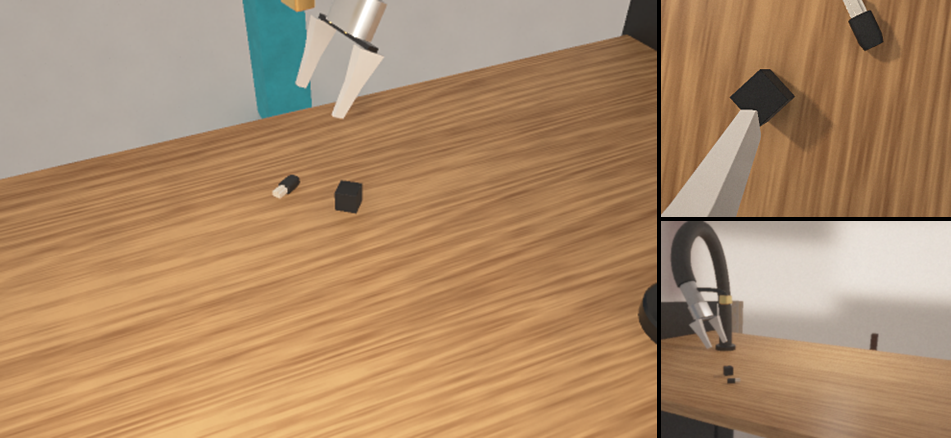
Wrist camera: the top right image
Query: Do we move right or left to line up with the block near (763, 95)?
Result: Relative to my fingers, the block near (763, 95) is on my left.
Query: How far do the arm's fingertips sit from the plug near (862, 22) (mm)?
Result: The separation between the fingertips and the plug near (862, 22) measures 109 mm.
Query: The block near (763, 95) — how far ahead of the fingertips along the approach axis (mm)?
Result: Projected onto the approach axis, the distance from the fingertips to the block near (763, 95) comes to 75 mm.
